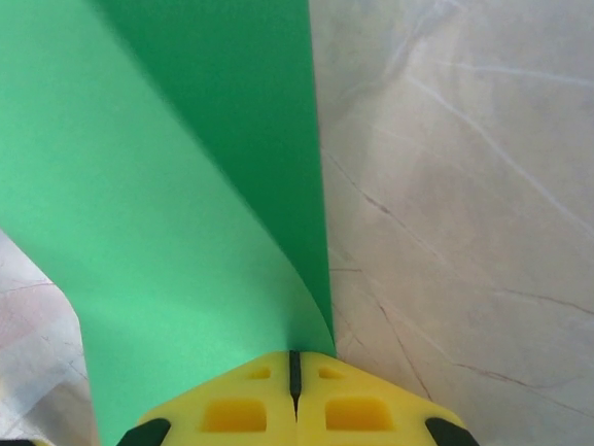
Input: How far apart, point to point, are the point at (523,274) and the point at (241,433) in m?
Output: Around 0.049 meters
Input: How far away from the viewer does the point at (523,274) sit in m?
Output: Around 0.063 meters
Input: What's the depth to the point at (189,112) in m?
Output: Around 0.079 meters
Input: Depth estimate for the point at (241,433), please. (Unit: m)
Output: Around 0.060 meters
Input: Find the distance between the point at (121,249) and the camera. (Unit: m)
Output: Around 0.109 meters
